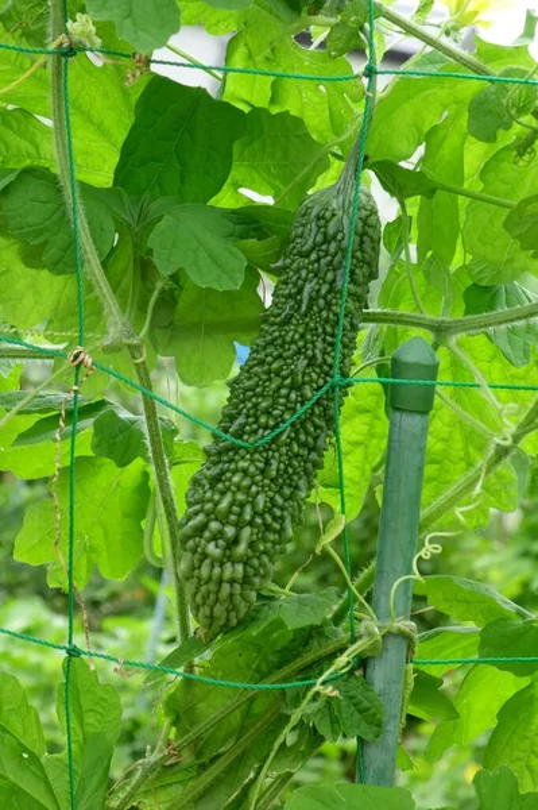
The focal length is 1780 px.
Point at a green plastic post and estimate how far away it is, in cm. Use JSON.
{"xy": [397, 540], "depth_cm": 90.1}
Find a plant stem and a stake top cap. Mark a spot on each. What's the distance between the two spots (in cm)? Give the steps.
Plant stem: pixel (162, 489), depth ≈ 94.7 cm
Stake top cap: pixel (414, 369), depth ≈ 89.1 cm
Offset in the image plane ≈ 14.4 cm
Depth offset = 94.7 - 89.1 = 5.6 cm
Straight-line distance = sqrt(offset in the image plane^2 + depth offset^2) = sqrt(14.4^2 + 5.6^2) = 15.5 cm
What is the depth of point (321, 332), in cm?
90.7
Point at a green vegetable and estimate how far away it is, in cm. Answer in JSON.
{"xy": [270, 396], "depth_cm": 90.5}
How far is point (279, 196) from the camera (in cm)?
100.8
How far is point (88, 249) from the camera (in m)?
0.909
